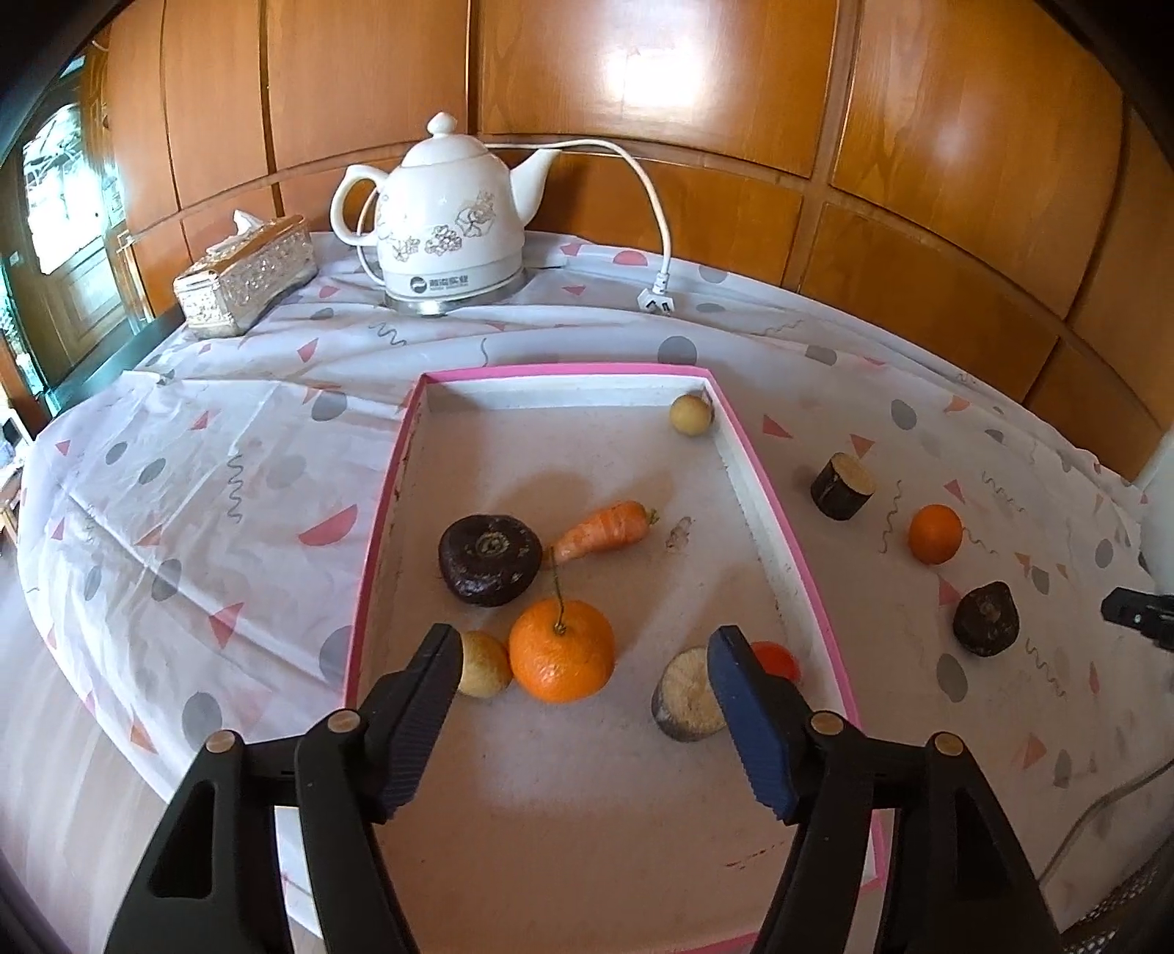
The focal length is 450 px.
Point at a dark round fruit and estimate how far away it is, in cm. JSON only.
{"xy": [490, 558], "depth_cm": 18.7}
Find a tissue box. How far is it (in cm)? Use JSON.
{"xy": [246, 275], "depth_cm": 36.2}
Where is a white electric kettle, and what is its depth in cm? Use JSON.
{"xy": [447, 228], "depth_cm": 32.5}
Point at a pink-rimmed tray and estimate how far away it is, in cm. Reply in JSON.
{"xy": [748, 469], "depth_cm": 23.4}
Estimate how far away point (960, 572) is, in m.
0.233
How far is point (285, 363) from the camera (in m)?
0.337
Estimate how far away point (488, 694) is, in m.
0.160
